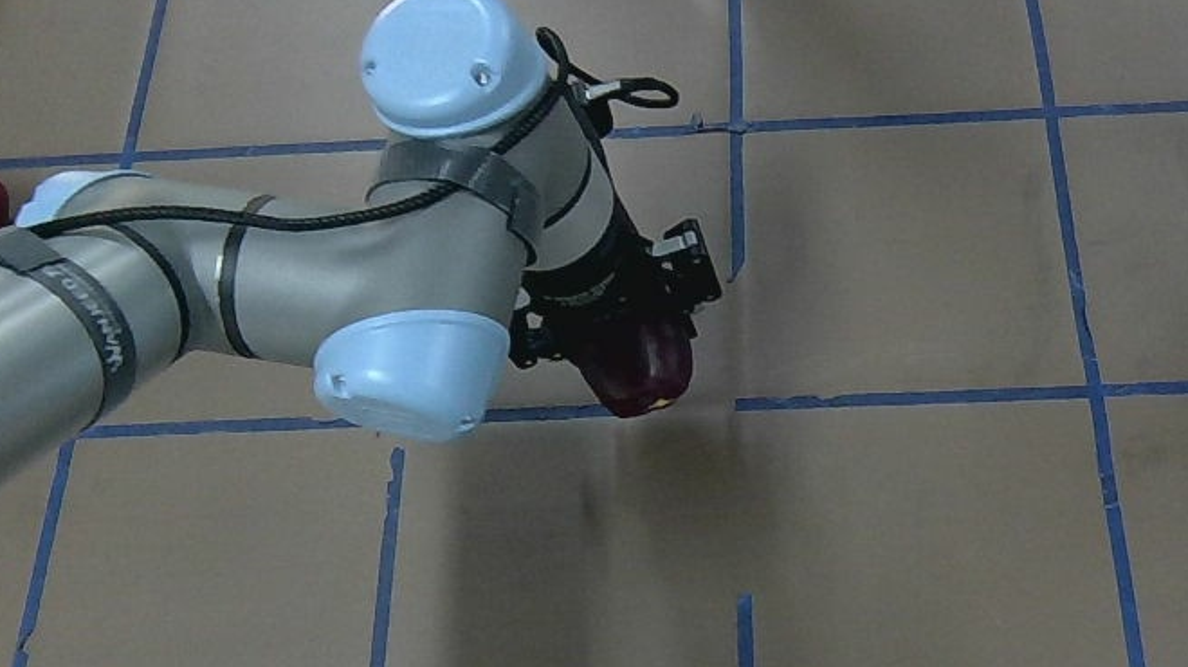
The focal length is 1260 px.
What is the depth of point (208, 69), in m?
1.04
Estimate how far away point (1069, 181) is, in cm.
94.5
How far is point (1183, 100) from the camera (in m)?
0.97
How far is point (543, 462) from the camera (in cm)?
87.3
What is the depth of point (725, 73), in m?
1.00
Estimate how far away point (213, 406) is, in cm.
90.7
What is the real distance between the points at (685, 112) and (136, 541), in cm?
51.1
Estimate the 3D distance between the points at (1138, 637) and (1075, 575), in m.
0.05
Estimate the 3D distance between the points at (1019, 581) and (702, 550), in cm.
20.9
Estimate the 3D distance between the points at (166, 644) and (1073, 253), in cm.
68.6
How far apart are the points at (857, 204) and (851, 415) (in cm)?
17.5
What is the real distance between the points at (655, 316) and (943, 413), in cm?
22.1
